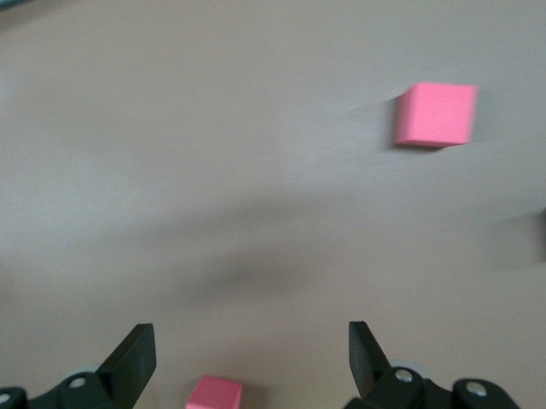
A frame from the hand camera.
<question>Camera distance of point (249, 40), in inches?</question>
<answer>16</answer>
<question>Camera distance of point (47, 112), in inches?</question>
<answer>18</answer>
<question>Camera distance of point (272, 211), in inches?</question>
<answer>17</answer>
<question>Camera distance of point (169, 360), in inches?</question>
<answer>19</answer>
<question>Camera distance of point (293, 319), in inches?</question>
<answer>18</answer>
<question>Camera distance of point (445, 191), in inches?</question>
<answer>16</answer>
